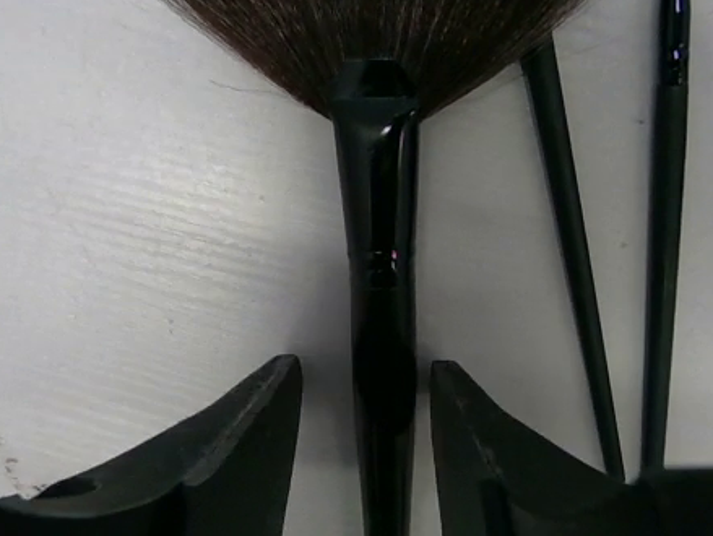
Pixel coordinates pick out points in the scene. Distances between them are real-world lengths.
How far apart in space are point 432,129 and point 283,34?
0.034 metres

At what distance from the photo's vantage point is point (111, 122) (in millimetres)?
134

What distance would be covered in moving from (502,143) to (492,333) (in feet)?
0.139

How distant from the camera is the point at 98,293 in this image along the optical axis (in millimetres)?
145

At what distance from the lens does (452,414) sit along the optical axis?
4.21 inches

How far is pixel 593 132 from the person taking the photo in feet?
0.421

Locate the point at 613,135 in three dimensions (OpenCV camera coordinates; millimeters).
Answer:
(53, -27, 128)

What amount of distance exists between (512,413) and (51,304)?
0.110m

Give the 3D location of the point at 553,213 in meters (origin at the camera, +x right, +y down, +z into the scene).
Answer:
(0.042, -0.012, 0.134)

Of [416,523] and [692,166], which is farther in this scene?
[416,523]

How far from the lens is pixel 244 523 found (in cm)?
9.6

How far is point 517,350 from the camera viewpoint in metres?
0.144

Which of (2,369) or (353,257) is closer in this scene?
(353,257)

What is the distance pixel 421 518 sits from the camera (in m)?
0.160

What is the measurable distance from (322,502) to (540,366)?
0.065m

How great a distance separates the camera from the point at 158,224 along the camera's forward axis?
14.0 centimetres

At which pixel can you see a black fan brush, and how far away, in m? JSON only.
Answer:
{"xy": [377, 306], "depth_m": 0.130}

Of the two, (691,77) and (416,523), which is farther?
(416,523)
